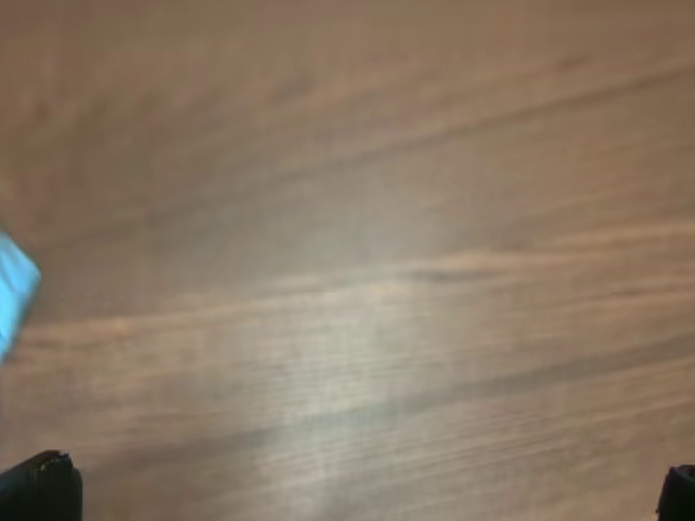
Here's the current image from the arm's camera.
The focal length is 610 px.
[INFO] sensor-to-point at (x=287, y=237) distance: 33.1 cm
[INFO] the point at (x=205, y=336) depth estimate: 31.0 cm
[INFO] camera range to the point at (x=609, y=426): 32.8 cm
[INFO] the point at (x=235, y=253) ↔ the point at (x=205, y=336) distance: 4.6 cm
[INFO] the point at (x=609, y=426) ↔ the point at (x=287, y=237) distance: 20.6 cm
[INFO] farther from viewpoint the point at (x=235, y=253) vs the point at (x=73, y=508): the point at (x=235, y=253)
